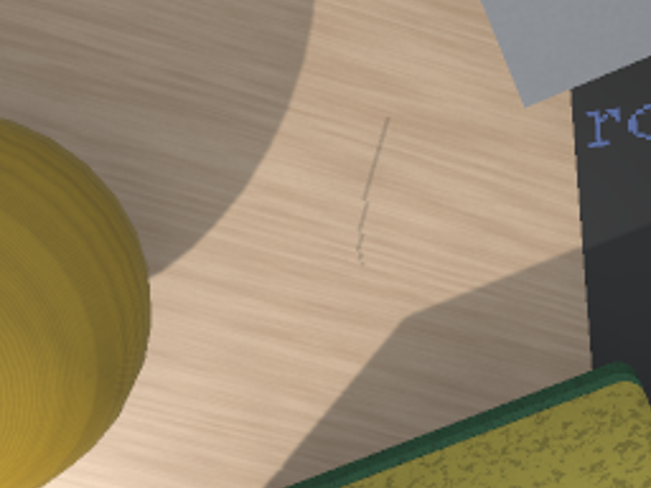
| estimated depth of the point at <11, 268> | 13.8 centimeters |
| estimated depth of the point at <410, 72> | 17.3 centimeters |
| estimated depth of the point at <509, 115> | 17.4 centimeters |
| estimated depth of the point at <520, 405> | 18.8 centimeters |
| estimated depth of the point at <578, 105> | 17.2 centimeters |
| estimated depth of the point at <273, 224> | 18.4 centimeters |
